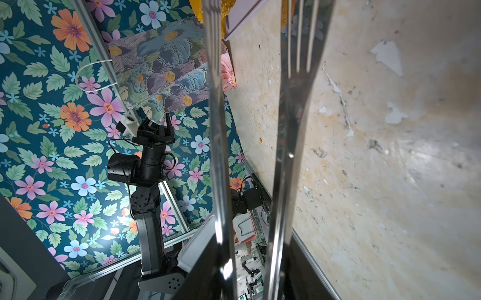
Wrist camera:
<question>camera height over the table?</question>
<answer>The lens's height over the table is 9.7 centimetres.</answer>
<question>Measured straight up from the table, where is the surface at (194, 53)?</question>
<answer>The surface at (194, 53) is 8.0 centimetres above the table.</answer>
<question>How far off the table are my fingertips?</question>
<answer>The fingertips are 9.3 centimetres off the table.</answer>
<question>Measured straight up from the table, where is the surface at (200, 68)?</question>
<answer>Relative to the table, the height of the surface at (200, 68) is 7.9 centimetres.</answer>
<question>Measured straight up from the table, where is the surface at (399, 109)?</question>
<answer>The surface at (399, 109) is 0.0 centimetres above the table.</answer>
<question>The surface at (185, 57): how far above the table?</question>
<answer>Measured up from the table, the surface at (185, 57) is at 10.2 centimetres.</answer>
